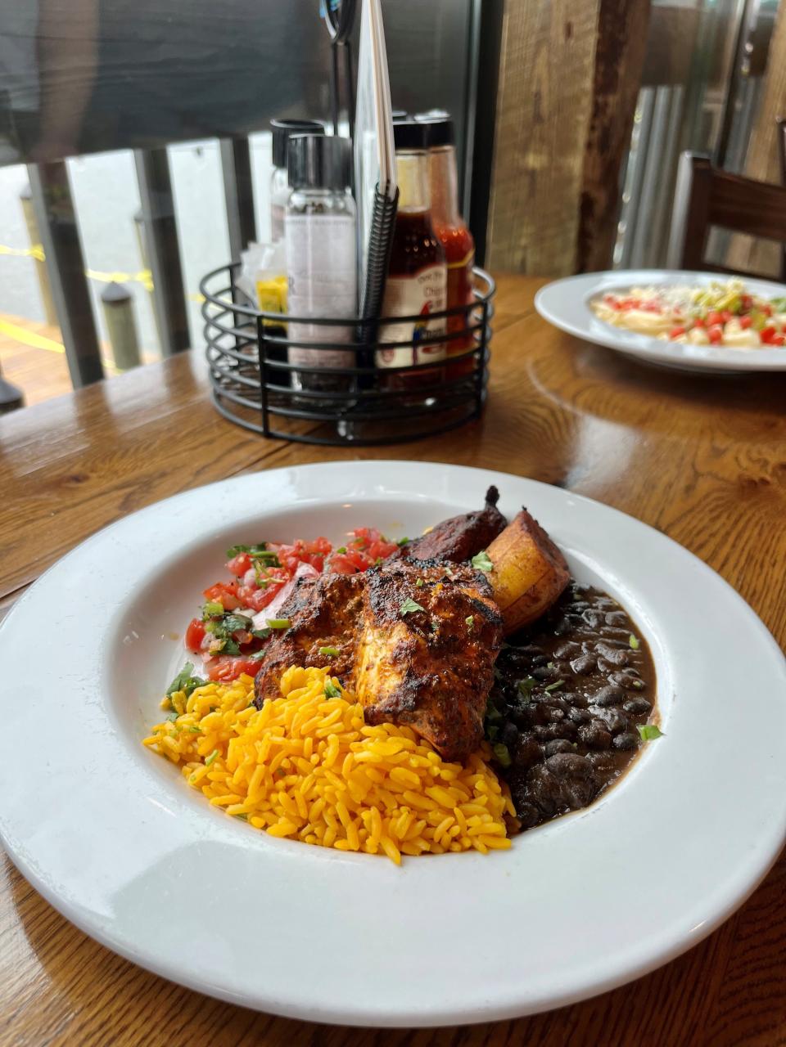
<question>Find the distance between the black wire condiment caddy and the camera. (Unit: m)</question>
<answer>0.692 meters</answer>
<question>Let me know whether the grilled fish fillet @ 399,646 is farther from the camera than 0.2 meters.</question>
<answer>Yes</answer>
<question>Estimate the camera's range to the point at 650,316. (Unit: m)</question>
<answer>0.832 meters</answer>
